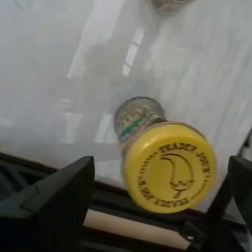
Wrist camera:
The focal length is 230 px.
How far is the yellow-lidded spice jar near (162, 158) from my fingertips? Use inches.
0.3 inches

